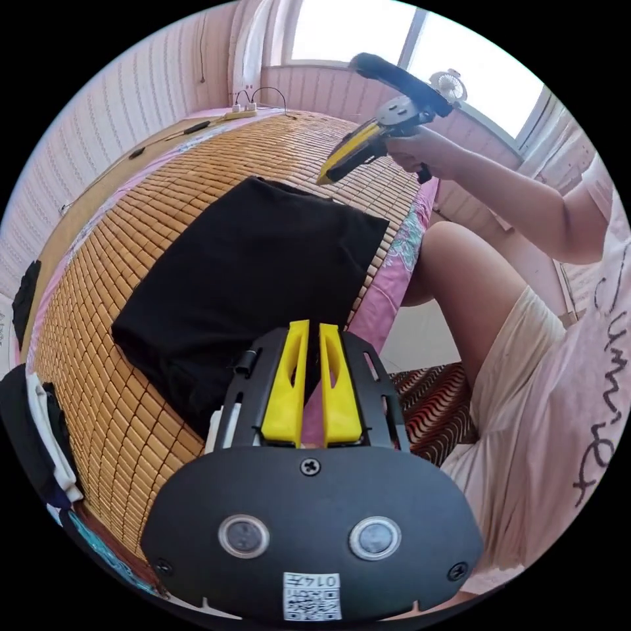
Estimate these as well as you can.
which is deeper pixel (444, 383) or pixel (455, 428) pixel (444, 383)
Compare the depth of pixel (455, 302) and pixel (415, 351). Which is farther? pixel (415, 351)
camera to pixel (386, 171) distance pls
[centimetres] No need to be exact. 50 cm
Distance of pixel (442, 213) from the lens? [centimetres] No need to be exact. 127 cm
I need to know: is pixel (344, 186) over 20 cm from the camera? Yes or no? yes
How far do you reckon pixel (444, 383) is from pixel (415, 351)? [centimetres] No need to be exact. 63 cm
